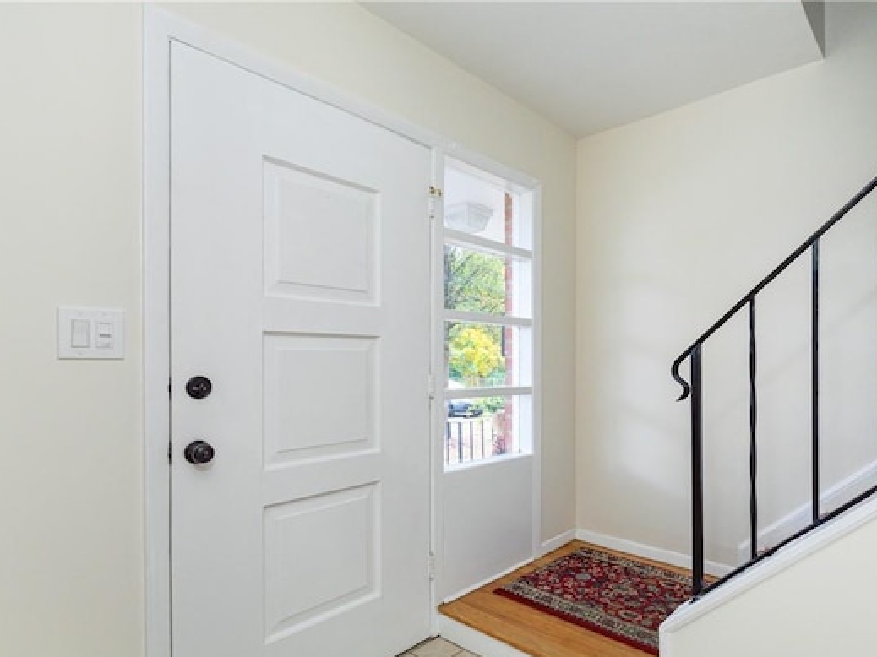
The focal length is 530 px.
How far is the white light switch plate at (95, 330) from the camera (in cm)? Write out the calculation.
Opposite edges: (57, 334), (124, 334)
Actual size ≈ 16.2 cm
Apparent size = 124 − 57 = 67 px
Distance = focal length × actual size / apparent size = 530 × 16.2 / 67 = 128.1 cm
